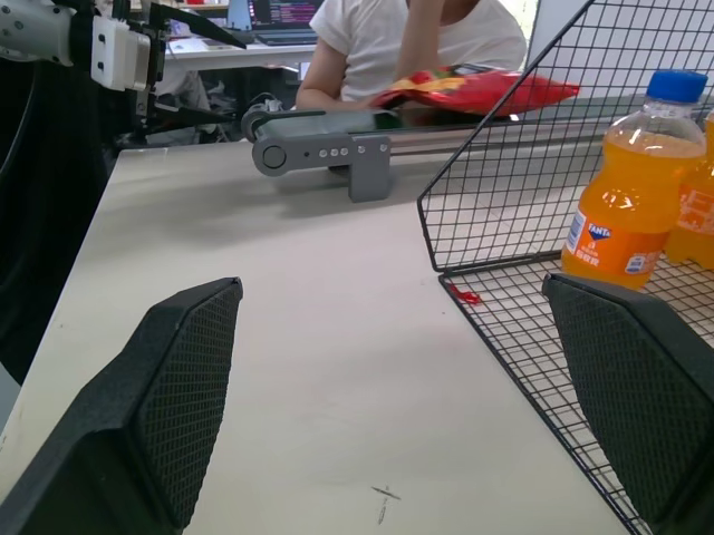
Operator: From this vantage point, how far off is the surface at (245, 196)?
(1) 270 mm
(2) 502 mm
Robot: 2
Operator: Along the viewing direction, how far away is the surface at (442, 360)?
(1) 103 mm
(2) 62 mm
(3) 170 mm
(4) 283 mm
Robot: 4
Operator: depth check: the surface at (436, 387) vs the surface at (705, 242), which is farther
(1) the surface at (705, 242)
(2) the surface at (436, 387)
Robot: 1
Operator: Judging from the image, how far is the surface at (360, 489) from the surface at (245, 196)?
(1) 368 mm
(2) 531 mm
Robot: 1
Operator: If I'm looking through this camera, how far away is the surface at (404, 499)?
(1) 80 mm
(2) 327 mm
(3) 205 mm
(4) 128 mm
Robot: 3
